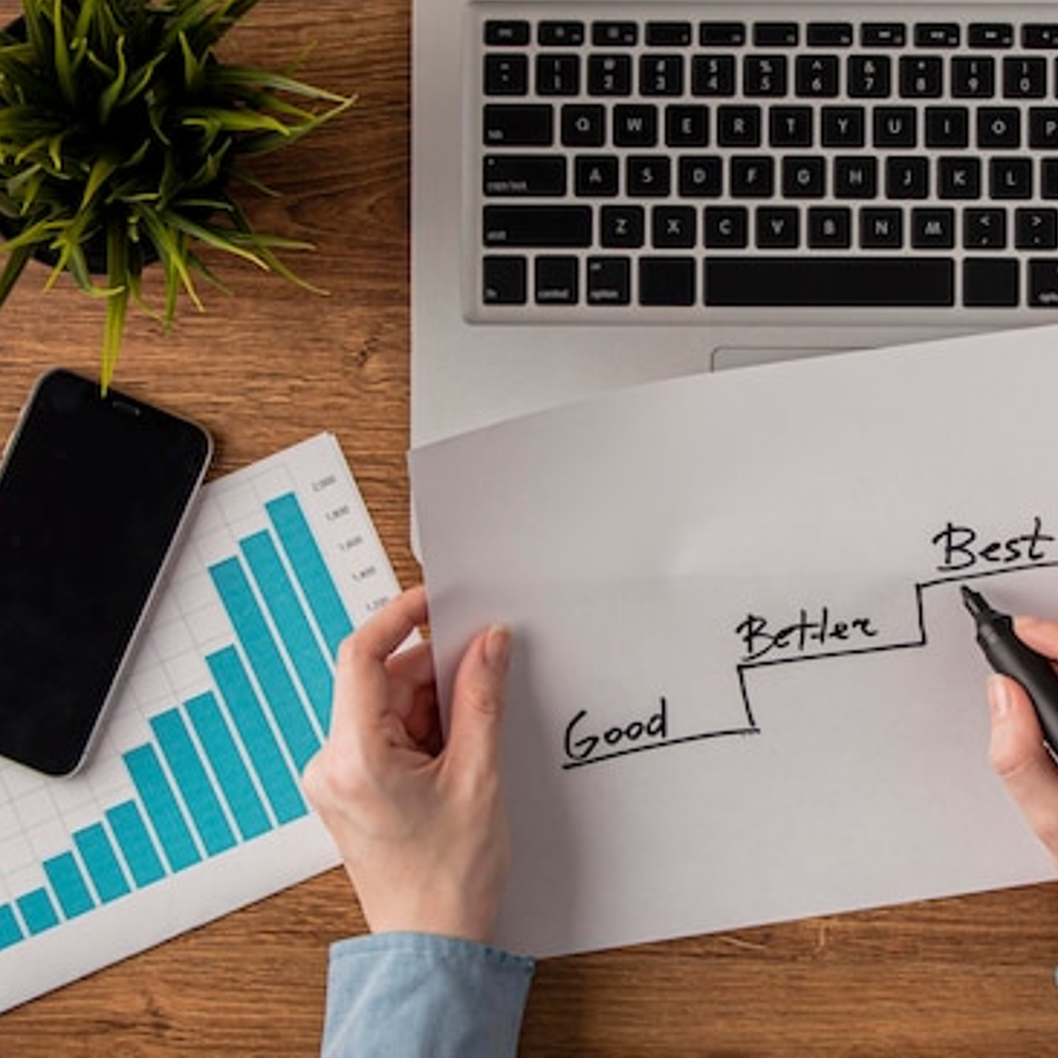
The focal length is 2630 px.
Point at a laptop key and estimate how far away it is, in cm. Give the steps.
Location: (831, 281)
Endpoints: (706, 281), (955, 281)
Span in pixels = 955 − 706 = 249 px
Physical span ≈ 9.0 cm
Depth = focal length × physical span / span in pixels = 2630 × 9.0 / 249 = 95.1 cm
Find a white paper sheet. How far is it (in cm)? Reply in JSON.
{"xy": [816, 614], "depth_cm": 96.5}
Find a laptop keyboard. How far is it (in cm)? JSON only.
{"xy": [857, 166], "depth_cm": 95.5}
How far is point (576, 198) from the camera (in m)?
0.95
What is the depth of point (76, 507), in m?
0.97
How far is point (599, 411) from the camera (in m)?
0.95
